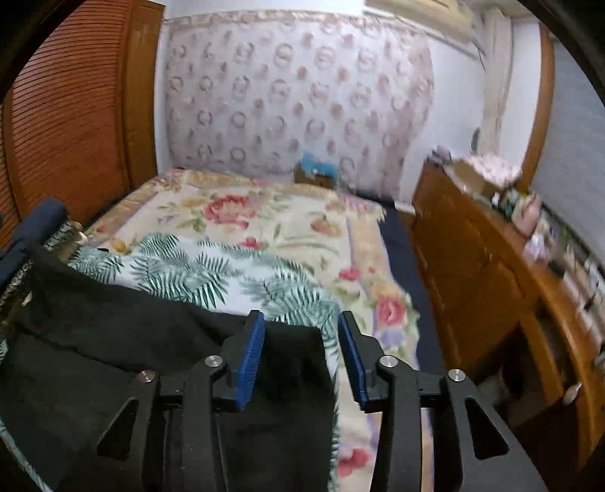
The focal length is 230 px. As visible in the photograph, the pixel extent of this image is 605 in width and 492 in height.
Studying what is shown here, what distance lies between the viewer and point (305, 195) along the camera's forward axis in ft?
3.795

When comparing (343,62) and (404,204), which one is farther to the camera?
(404,204)

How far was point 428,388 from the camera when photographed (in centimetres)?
6.4

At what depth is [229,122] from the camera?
1.650m

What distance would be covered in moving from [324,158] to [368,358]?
76.49 inches

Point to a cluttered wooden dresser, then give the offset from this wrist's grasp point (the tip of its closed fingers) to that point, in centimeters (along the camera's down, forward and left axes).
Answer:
(491, 265), offset (-2.1, 77.1, -94.4)

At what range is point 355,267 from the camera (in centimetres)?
77.7

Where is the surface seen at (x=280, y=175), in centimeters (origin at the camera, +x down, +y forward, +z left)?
(-74.5, 192.7, 19.1)

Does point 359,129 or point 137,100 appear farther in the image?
point 359,129

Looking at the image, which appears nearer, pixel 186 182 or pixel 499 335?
pixel 499 335

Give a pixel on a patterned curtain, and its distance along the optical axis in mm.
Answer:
(295, 98), 1513 mm

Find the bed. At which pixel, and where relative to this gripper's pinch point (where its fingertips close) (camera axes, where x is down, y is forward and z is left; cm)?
(264, 211), offset (-24.3, 82.1, 15.8)

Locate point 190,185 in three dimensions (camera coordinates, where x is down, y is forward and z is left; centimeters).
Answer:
(-37.8, 102.5, 55.4)

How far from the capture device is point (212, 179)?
3.660 feet

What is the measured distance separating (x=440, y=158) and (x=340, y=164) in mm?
838

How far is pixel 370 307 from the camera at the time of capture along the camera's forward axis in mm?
649

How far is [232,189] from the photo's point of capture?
106.5 cm

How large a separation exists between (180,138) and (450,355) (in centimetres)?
265.2

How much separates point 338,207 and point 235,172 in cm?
124.7

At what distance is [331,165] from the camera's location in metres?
1.764
